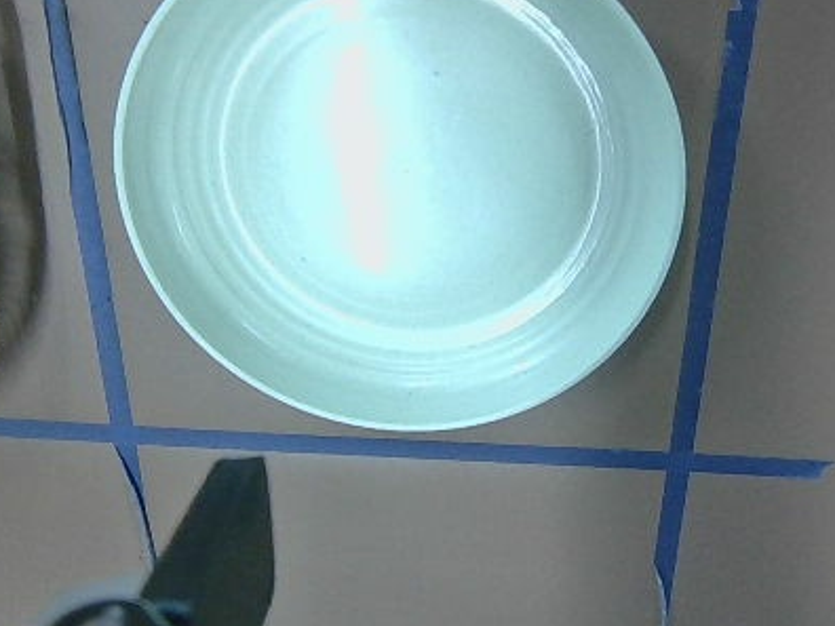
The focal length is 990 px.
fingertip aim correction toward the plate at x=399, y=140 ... Left by 4.9 cm, then up by 3.2 cm.
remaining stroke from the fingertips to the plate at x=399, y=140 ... 20.4 cm.
